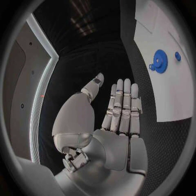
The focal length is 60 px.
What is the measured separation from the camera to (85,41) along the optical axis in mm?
1032

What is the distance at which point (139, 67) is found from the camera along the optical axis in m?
0.24

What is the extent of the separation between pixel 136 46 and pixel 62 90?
1.08 metres

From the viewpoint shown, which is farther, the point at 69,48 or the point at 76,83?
the point at 69,48

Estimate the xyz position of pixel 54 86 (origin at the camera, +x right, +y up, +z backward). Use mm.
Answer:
(-972, 213, -988)

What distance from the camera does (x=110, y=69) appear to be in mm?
737

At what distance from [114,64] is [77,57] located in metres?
0.78

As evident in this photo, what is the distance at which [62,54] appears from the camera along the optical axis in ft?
4.09

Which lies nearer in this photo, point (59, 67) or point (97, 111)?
point (97, 111)

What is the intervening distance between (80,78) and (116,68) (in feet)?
1.83

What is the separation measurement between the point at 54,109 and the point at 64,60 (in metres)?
0.98

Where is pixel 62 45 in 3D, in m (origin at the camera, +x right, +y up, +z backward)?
(-0.965, 1.145, -1.062)

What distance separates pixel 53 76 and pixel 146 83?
1.70 m

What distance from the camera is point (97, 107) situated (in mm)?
653

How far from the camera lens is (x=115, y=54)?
2.601 feet

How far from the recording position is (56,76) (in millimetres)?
1054

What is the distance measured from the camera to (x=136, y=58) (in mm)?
245

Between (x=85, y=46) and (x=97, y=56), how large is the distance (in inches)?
20.86

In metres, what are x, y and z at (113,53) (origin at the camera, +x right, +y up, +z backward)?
(0.251, 0.619, -0.809)

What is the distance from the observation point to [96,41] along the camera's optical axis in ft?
3.31

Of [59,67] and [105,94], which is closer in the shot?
[105,94]
